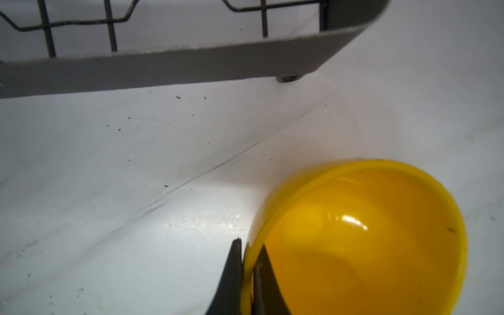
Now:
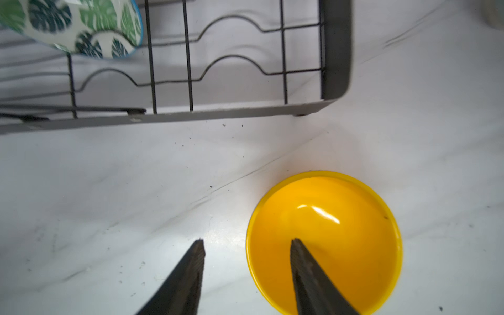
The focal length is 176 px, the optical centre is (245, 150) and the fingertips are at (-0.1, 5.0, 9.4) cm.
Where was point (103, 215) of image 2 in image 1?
[13, 232]
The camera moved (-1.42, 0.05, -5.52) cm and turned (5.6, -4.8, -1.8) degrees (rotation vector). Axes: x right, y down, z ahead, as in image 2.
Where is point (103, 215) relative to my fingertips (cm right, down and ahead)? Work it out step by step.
In image 1: (13, 232)
Lens distortion: small
With the camera's turn undone = (13, 232) rotated by (-5.6, 4.8, 1.8) degrees = (38, 237)
Parallax in x = 38 - 103 = -65 px
Pixels from centre = 38 - 245 = -207 px
Depth = (focal length · move right - pixels from centre · move ahead) / parallax = (176 · (-1.42) - (-207) · (-5.52)) / (-65) = (-249.92 - 1142.64) / (-65) = -1392.56 / (-65) = 21.4 cm
Right of the camera ≈ -17.3 cm
Down from the camera ≈ 7.5 cm
From the fingertips = (right, down, depth) - fingertips = (-17.3, 7.5, 21.4) - (-0.1, 5.0, 9.4) = (-17.2, 2.5, 12.0) cm
Is that point where the fingertips would close? no
